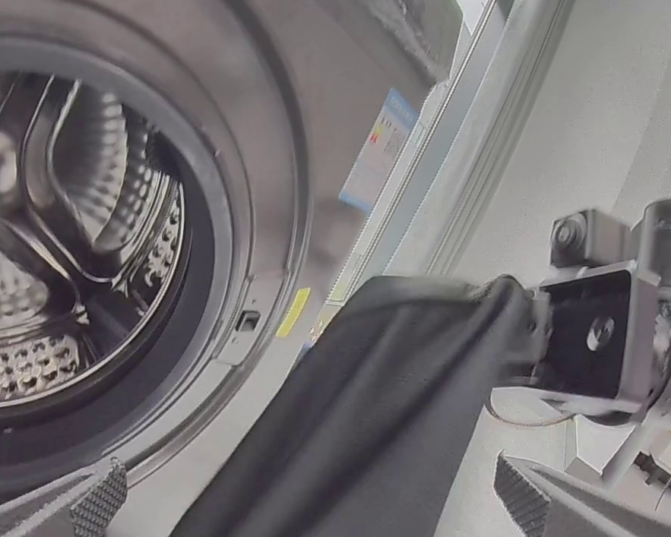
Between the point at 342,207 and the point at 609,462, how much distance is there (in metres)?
1.733

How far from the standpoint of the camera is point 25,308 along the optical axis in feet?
1.438

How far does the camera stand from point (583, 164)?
6.801ft

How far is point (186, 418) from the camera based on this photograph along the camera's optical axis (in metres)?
0.352

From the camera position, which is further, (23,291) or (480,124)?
(480,124)

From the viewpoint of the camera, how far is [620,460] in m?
1.330

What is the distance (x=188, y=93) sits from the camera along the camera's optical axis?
0.212 m

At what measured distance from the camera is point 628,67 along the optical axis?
1.916 metres

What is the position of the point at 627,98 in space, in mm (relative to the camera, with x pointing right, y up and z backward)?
(1733, 989, -1927)

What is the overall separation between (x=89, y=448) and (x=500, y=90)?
207.3cm

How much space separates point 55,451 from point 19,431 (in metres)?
0.042

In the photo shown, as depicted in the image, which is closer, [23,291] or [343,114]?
[343,114]

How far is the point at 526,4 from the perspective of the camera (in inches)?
67.24

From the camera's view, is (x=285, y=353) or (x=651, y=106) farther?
(x=651, y=106)

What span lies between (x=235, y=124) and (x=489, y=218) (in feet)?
7.738

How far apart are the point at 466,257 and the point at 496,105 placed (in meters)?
0.964

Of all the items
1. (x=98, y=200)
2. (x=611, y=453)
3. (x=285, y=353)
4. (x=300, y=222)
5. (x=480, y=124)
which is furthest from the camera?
(x=480, y=124)

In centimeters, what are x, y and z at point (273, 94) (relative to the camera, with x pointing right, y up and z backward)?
(-4.1, 11.8, -25.1)

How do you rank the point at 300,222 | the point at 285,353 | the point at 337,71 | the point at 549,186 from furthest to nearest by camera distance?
the point at 549,186, the point at 285,353, the point at 300,222, the point at 337,71

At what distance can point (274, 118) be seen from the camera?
0.263 metres

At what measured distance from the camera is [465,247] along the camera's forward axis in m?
2.400

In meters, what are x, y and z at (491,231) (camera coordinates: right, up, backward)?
(0.959, 0.227, -2.354)

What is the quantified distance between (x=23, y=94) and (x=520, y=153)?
2.488 m
